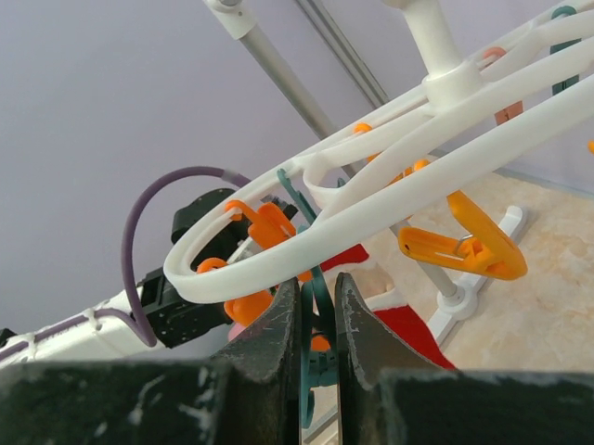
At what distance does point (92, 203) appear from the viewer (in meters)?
0.77

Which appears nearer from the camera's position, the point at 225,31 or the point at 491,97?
the point at 491,97

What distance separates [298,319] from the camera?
9.7 cm

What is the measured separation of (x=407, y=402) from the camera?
3.1 cm

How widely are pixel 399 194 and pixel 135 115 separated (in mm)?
706

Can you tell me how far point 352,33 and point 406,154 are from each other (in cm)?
70.3

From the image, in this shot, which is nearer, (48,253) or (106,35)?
(106,35)

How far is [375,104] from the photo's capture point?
894 millimetres

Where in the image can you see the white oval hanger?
(461,158)

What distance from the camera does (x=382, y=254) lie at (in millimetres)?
800

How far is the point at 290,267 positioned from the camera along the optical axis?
145 mm

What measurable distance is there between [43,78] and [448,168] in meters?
0.73

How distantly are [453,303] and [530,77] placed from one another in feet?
1.60

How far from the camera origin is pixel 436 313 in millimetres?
613

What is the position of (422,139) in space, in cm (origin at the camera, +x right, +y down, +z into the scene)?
(5.5, -3.6, 17.0)

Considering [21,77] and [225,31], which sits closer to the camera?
[21,77]

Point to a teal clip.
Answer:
[317,320]

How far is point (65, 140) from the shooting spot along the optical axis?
71.6 cm

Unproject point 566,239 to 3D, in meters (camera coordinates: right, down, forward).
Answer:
(0.402, 0.026, 0.559)
